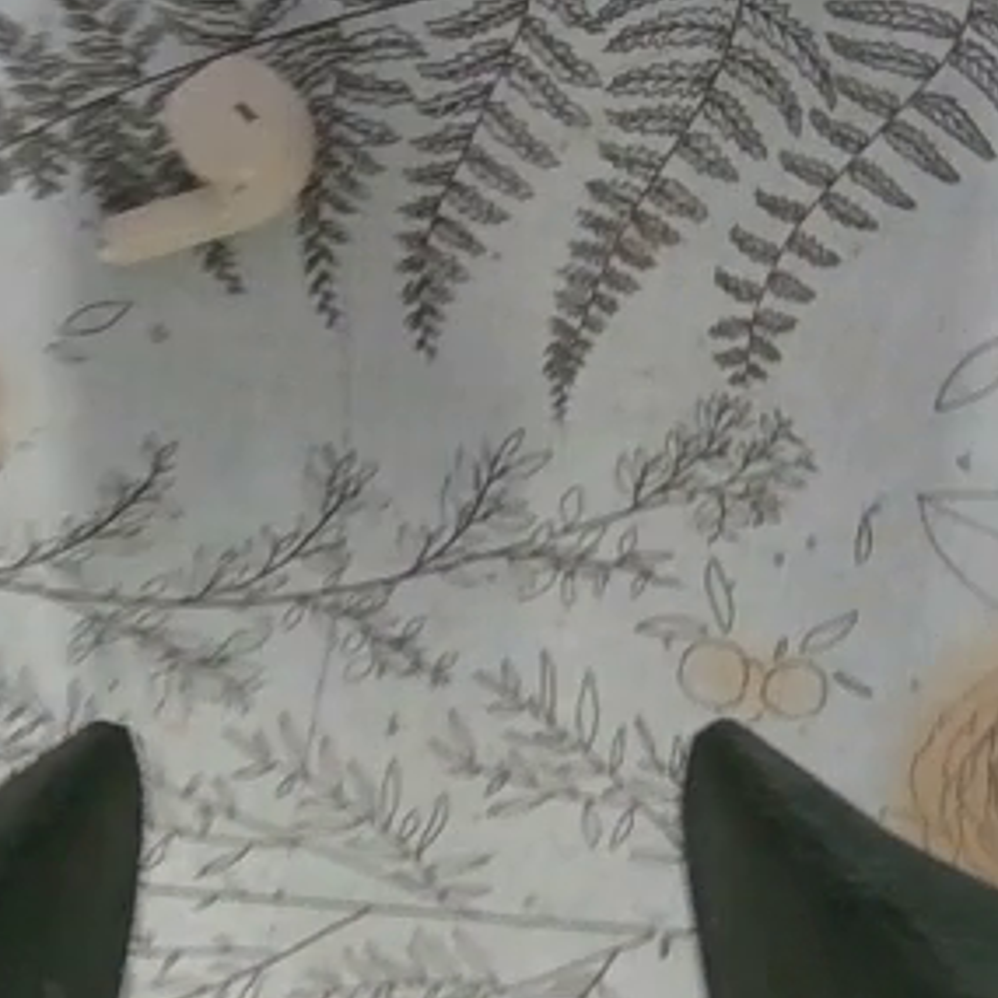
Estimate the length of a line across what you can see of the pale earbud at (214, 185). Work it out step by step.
Real span ≈ 2.4 cm
Edges: (183, 251), (271, 68)
Apparent span = √((271 − 183)² + (251 − 68)²) = 203 px
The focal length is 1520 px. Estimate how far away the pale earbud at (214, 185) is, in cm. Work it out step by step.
Distance from the camera = focal length × real span ÷ apparent span = 1520 × 2.4 ÷ 203 = 18.0 cm
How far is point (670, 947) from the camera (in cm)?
21.1
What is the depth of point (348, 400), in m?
0.192
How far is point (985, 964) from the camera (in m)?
0.085
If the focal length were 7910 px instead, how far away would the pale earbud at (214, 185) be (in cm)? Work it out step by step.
Distance from the camera = focal length × real span ÷ apparent span = 7910 × 2.4 ÷ 203 = 93.5 cm
